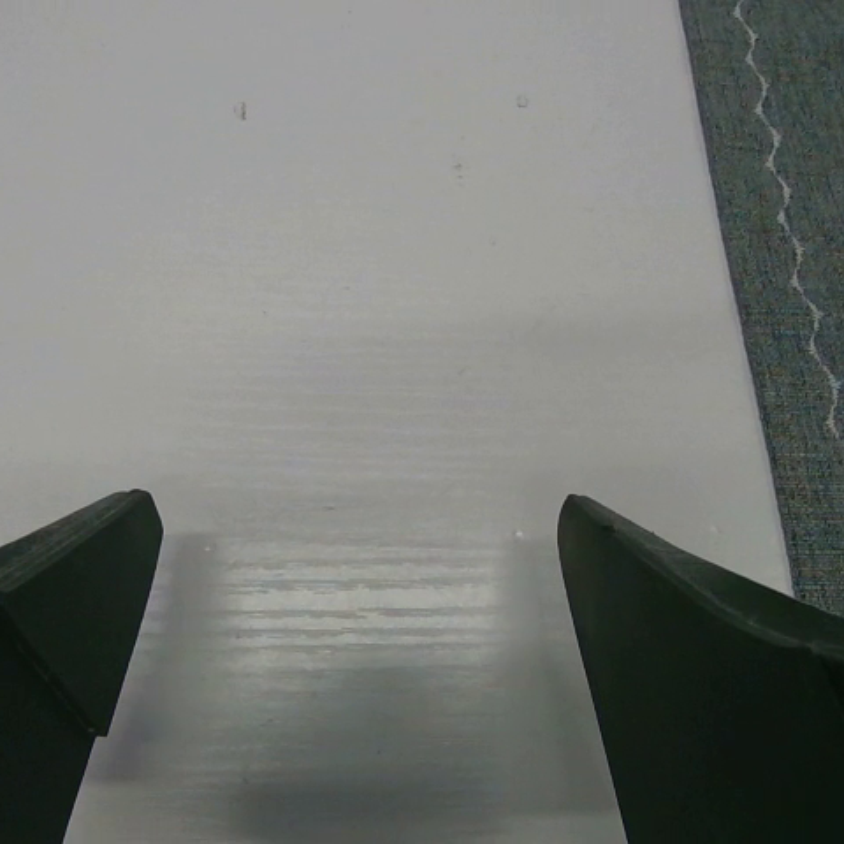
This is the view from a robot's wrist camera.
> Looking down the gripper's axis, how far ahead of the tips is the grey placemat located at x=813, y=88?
Approx. 15.5 centimeters.
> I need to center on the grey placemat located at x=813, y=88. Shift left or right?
From what I can see, right.
